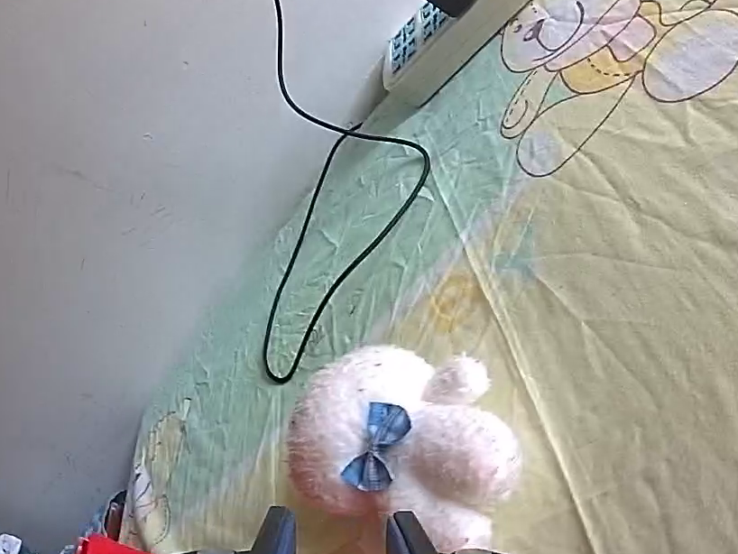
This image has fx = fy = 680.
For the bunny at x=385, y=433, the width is 7.0cm.
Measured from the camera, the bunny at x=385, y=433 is 27.9cm away.
